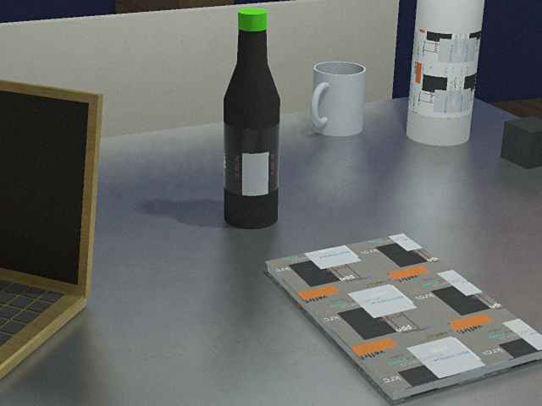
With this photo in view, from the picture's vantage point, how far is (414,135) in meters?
1.237

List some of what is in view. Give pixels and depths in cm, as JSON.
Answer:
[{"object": "mug", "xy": [338, 98], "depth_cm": 122.9}]

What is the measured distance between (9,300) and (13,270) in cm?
4.3

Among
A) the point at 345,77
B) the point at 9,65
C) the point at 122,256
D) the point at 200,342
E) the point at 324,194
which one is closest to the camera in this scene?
the point at 200,342

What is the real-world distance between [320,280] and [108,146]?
1.530 feet

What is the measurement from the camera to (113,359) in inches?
28.96

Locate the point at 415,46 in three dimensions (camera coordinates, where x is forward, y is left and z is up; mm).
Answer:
(1202, -195, 211)

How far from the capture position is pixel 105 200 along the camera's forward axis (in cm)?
103.5

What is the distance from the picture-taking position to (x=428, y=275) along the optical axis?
0.857m

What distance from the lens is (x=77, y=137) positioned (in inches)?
30.89

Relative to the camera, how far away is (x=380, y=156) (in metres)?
1.179

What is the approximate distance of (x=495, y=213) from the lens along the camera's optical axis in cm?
101.8

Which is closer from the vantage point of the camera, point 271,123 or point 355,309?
point 355,309

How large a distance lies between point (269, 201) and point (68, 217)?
245mm

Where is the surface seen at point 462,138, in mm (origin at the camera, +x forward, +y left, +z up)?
(1229, -265, 89)

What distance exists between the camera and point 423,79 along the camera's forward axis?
1.199m

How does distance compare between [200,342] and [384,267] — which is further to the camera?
[384,267]

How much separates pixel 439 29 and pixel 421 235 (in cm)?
33.4
